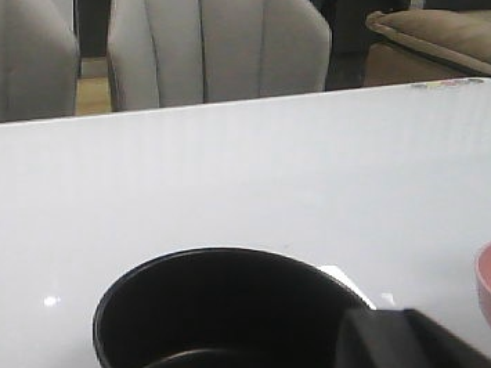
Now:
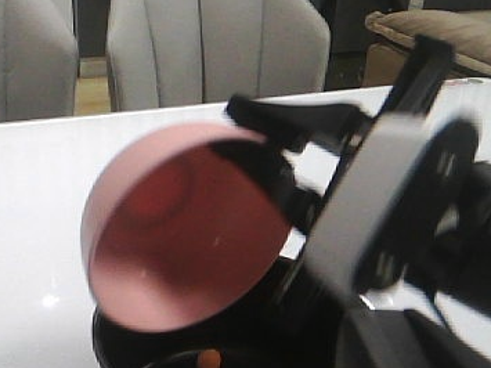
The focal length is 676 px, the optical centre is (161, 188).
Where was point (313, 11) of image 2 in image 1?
[314, 11]
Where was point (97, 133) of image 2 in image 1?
[98, 133]
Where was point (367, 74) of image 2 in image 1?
[368, 73]
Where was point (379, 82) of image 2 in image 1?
[380, 82]
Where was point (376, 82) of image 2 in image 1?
[377, 82]
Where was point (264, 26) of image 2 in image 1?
[265, 26]
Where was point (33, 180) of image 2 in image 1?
[34, 180]
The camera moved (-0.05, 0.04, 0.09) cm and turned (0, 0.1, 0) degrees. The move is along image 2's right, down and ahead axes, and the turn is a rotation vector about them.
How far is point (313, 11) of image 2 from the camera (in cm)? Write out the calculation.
Match in image 1: (314, 11)
Lens distortion: small
With the camera's turn undone = (314, 11) rotated by (0, -0.1, 0) degrees = (313, 11)
Disparity in x = 313 - 313 = 0 px, too small to triangulate
Depth by eye ≈ 132.1 cm
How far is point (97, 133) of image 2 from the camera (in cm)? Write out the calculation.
Match in image 1: (98, 133)
Lens distortion: small
With the camera's turn undone = (98, 133) rotated by (0, -0.1, 0) degrees = (97, 133)
Disparity in x = 97 - 97 = 0 px, too small to triangulate
Depth by eye ≈ 86.4 cm
